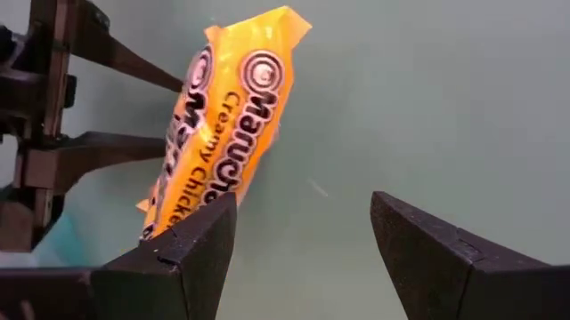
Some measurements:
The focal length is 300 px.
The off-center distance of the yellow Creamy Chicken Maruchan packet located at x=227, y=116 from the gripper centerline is 3.2 centimeters to the left.
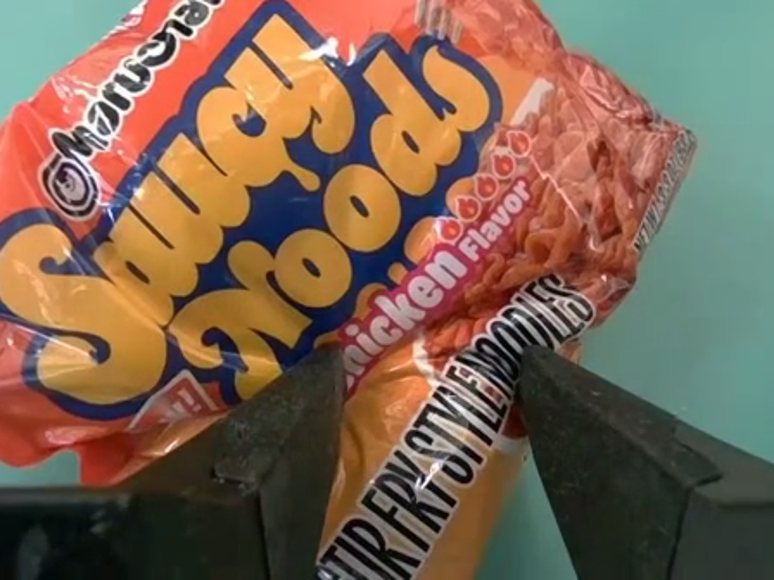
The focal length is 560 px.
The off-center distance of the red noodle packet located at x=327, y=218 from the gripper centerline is 2.0 centimeters to the left.
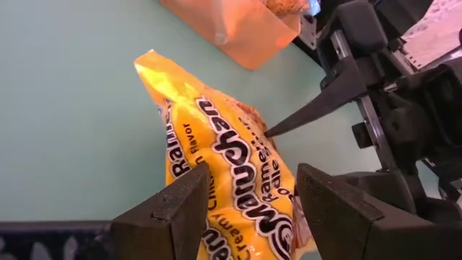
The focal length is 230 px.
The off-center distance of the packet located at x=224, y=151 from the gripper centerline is 1.4 centimeters to the left.
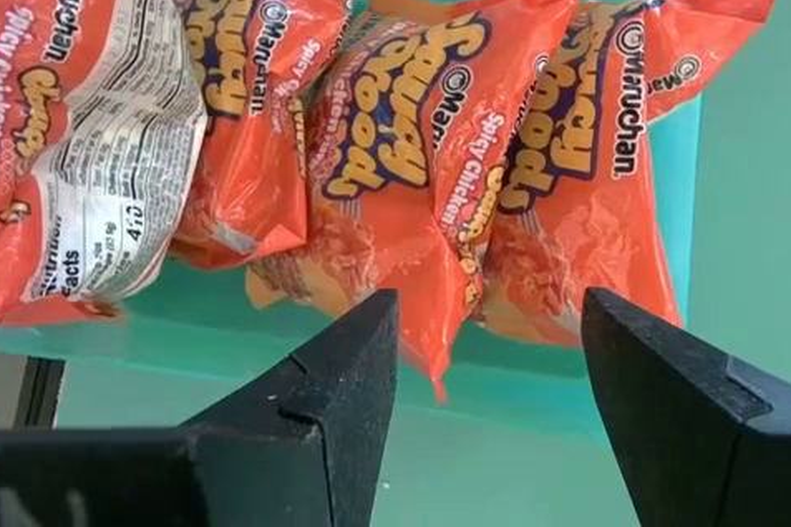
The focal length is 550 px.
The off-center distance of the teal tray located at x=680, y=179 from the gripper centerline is 6.4 centimeters to the right.
